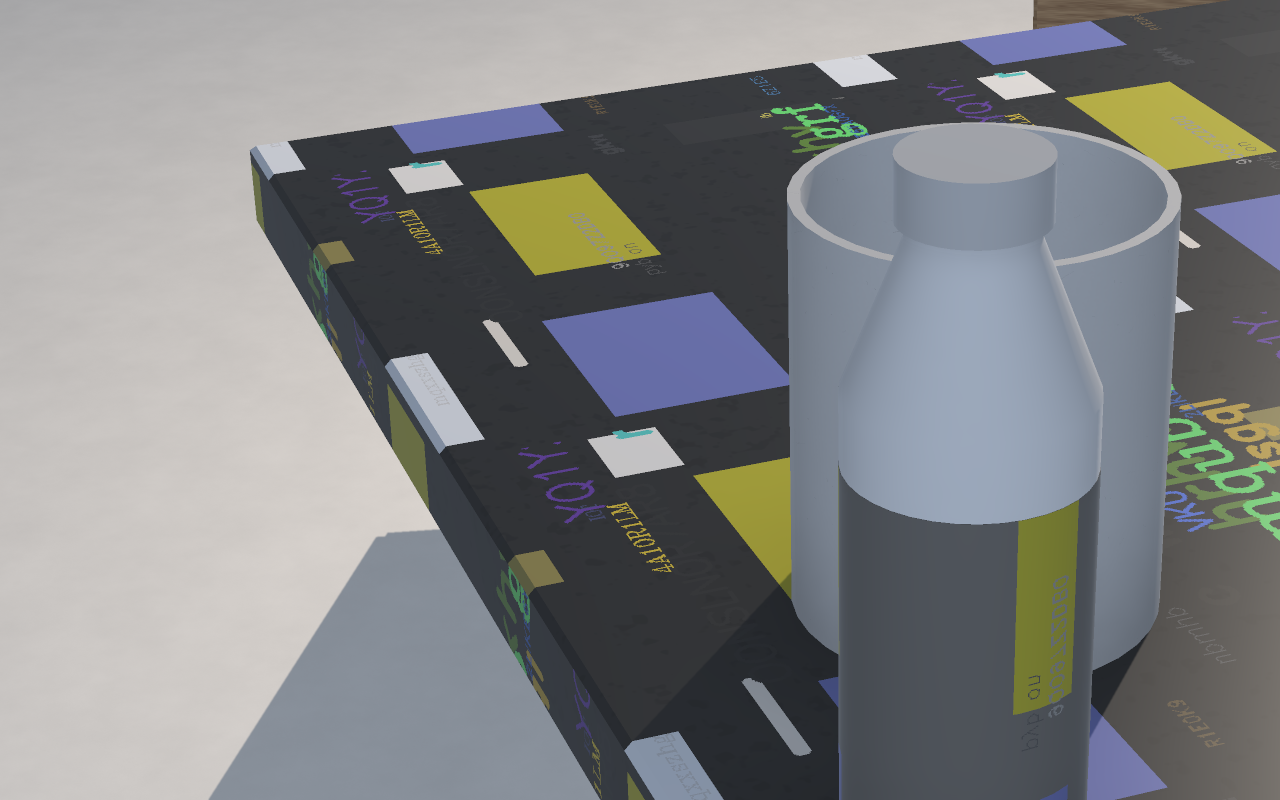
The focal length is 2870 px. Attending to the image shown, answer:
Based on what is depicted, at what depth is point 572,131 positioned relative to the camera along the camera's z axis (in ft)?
3.222

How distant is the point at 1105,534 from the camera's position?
0.645 metres

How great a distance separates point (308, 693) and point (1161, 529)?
1.318m

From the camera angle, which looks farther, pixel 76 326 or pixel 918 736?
pixel 76 326

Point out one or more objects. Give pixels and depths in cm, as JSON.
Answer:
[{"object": "bottle", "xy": [968, 491], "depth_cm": 52.7}]

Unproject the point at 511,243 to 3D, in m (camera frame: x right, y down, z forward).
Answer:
(-0.040, -0.049, 0.896)

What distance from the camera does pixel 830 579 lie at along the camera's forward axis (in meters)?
0.663

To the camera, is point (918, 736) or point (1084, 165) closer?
point (918, 736)

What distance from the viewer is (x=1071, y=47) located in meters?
1.042

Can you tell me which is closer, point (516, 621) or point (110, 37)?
point (516, 621)

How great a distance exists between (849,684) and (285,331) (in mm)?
1928

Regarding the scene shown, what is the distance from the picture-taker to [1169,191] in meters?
0.644

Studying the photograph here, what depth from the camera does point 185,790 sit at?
1.831 meters

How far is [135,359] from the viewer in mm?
2417

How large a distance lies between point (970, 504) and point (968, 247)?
4.8 cm

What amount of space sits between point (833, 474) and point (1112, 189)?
0.097 meters

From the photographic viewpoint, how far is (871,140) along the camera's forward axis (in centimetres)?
67.9

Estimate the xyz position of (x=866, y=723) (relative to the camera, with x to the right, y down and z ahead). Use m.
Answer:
(0.044, 0.063, 0.561)
